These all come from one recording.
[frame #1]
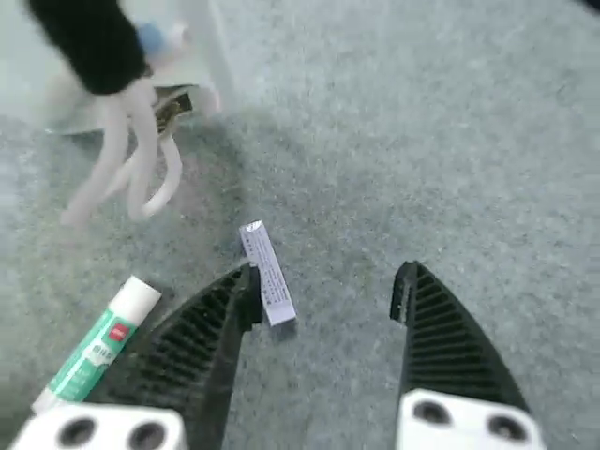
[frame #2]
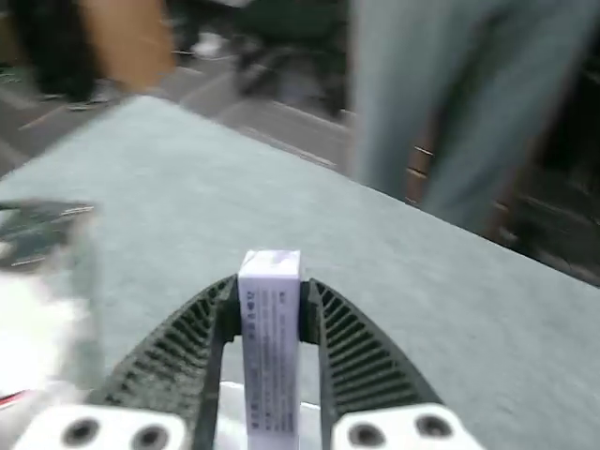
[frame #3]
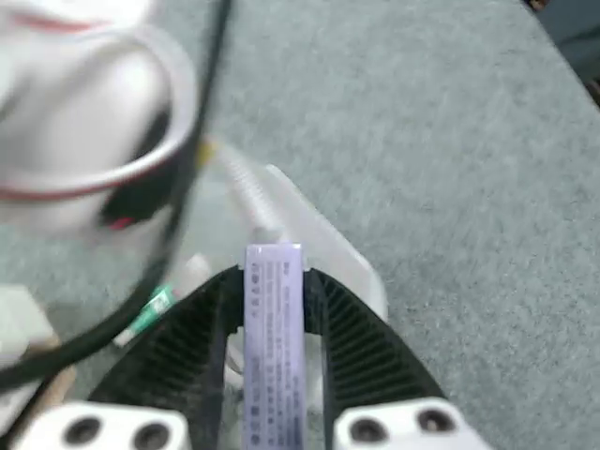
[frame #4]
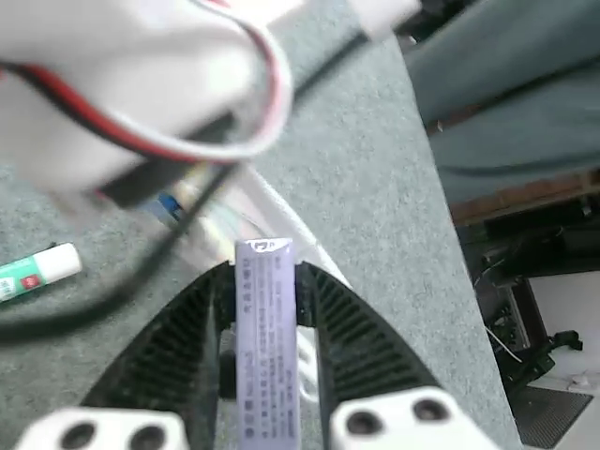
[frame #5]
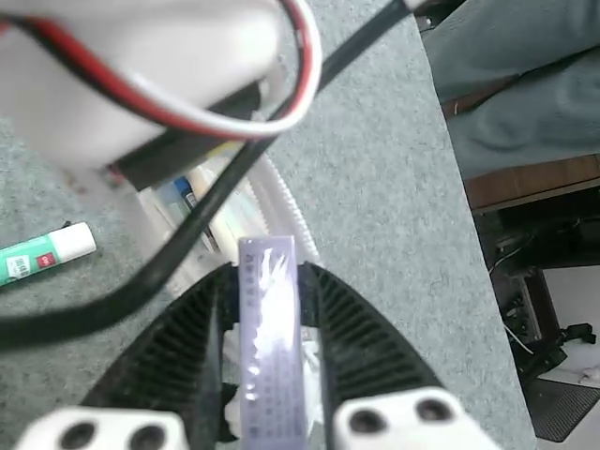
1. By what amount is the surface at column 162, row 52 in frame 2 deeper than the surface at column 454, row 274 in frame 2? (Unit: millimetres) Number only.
1424
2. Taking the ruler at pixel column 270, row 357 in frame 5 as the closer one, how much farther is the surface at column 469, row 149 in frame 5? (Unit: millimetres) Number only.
748
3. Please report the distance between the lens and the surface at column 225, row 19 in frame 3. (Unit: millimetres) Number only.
338
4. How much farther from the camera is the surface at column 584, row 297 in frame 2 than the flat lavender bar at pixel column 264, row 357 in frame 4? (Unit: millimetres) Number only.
291
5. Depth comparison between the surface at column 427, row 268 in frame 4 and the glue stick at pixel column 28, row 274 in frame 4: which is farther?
surface at column 427, row 268 in frame 4
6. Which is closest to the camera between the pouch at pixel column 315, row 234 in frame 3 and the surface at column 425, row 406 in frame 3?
surface at column 425, row 406 in frame 3
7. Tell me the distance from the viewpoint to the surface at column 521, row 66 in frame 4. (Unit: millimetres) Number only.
711
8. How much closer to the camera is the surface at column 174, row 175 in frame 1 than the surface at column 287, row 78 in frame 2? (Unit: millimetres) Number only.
1643
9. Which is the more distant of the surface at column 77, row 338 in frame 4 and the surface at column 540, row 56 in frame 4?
surface at column 540, row 56 in frame 4
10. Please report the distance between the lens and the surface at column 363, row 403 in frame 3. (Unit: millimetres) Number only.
84
